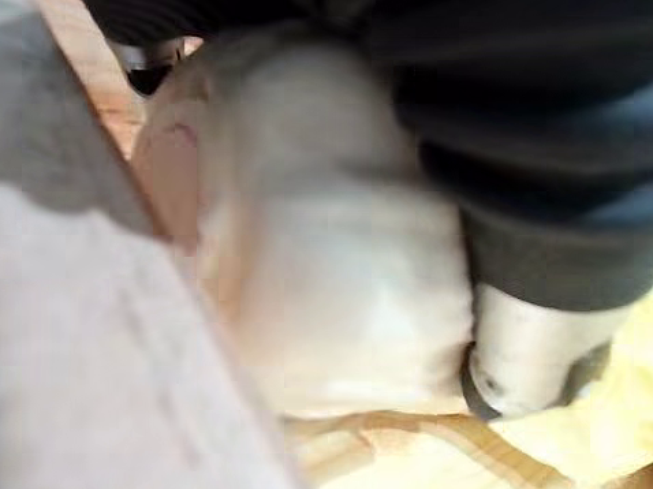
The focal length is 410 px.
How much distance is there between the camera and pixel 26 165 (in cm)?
7.5

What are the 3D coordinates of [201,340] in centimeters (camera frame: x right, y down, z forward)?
(-2.0, 1.5, 6.3)

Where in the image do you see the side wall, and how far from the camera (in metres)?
(53, 340), 0.055 metres

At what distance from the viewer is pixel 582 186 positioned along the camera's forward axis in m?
0.058

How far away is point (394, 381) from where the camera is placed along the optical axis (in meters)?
0.081

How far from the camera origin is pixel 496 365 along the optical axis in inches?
3.14

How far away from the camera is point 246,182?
73 mm

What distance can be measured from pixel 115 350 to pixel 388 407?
57mm

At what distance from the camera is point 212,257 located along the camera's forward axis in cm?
7.9

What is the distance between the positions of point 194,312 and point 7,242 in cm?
3.2

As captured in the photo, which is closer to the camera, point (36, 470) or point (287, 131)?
point (36, 470)

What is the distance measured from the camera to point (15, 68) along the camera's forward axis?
0.094 meters

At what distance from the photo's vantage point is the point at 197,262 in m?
0.080

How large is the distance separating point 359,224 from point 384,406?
41 millimetres

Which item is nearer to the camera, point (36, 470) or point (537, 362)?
point (36, 470)

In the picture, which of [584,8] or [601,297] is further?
[601,297]

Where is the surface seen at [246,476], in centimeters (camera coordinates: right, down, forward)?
(-1.0, 3.0, 5.2)

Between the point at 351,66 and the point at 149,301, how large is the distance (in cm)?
5.1
